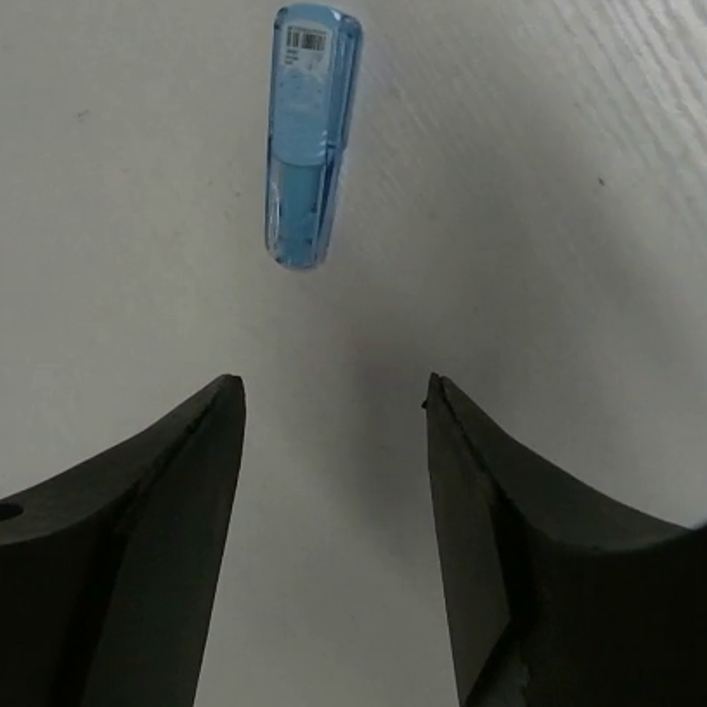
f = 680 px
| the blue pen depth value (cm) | 21 |
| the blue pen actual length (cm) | 8 |
